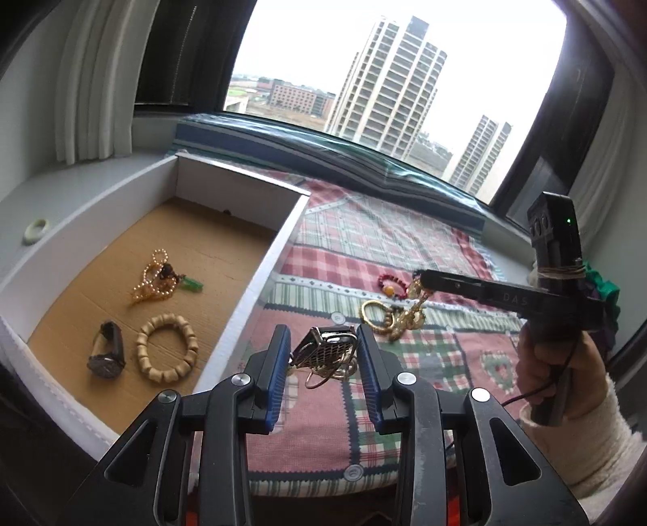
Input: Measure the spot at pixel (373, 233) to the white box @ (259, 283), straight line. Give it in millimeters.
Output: 440 mm
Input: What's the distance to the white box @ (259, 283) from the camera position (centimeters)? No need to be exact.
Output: 26 cm
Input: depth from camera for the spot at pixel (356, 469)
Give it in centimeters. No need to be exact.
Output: 22 cm
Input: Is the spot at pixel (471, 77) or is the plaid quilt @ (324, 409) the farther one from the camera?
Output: the spot at pixel (471, 77)
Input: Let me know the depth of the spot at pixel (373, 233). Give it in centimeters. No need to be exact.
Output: 63 cm
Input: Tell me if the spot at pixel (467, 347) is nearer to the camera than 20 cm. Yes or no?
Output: no
